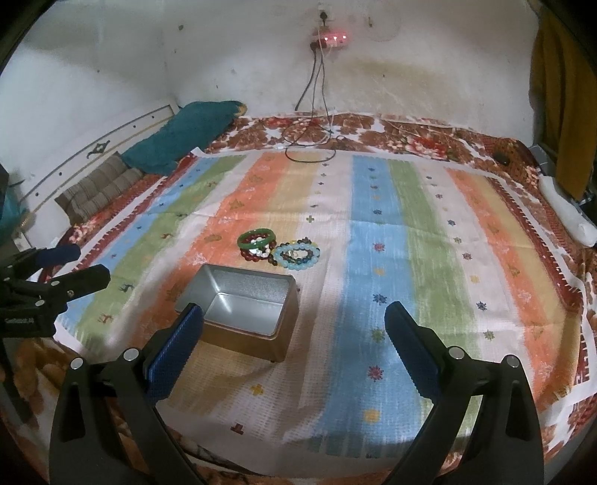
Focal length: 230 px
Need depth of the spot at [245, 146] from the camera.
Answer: 85.8 cm
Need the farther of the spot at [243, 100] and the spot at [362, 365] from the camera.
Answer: the spot at [243, 100]
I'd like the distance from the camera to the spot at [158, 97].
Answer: 94.0 cm
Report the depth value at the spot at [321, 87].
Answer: 89.0 cm
